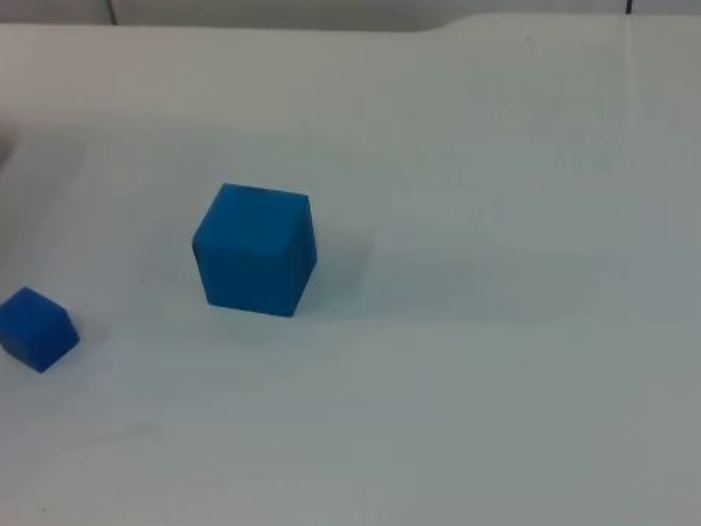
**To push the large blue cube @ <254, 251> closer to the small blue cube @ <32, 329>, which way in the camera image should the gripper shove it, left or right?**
Left.

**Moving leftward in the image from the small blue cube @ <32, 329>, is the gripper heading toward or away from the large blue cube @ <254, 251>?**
Away from.

